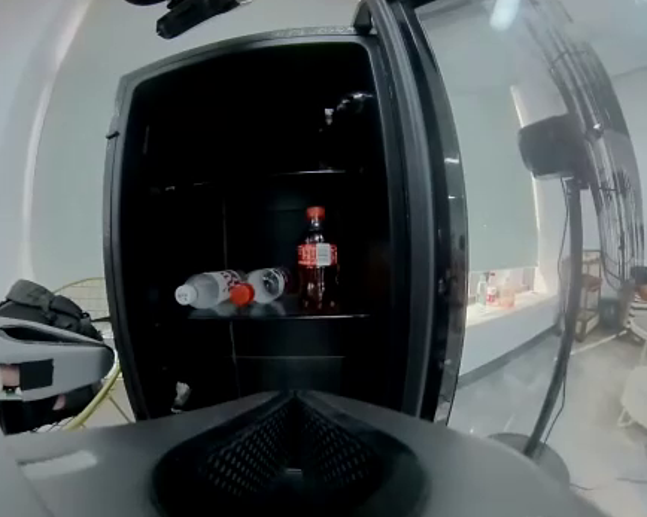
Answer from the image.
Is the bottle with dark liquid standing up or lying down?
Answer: It is standing upright.
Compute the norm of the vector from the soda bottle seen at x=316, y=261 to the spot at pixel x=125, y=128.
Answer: About 340 millimetres.
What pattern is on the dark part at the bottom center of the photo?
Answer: It has a mesh-like pattern of many small openings.
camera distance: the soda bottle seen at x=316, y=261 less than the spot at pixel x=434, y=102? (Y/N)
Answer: N.
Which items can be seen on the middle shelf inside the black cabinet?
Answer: Three plastic bottles
